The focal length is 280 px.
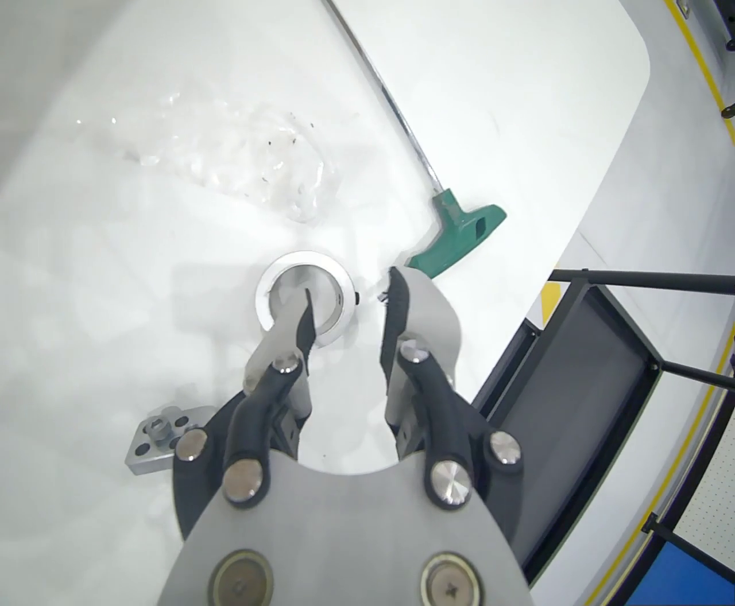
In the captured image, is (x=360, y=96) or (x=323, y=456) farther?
(x=323, y=456)

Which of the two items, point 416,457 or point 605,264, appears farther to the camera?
point 605,264

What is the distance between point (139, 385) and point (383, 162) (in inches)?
6.84

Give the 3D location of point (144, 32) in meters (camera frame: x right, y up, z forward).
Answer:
(-0.095, 0.120, 0.112)

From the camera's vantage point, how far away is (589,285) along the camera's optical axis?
0.48 m

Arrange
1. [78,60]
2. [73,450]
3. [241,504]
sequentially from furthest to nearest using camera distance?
1. [73,450]
2. [78,60]
3. [241,504]

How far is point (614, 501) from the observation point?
1.36 m

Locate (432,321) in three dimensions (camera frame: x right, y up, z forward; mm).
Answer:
(28, -10, 101)

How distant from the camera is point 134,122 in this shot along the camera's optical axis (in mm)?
118

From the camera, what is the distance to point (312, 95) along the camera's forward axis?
13.4cm

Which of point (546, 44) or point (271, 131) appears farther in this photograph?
point (546, 44)

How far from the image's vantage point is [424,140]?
0.15 m

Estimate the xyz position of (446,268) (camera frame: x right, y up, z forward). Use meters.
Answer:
(0.052, 0.014, 0.155)

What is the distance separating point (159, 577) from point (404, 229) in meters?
0.27

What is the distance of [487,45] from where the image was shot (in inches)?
5.97

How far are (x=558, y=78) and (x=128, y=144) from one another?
10.15 inches

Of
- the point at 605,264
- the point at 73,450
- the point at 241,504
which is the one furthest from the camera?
the point at 605,264

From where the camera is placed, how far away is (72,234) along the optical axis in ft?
0.39

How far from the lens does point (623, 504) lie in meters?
1.39

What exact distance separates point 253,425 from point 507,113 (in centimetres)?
21.2

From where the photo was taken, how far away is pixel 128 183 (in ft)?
0.40

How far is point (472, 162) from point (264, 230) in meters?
0.13

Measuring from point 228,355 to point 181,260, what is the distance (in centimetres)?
5.4
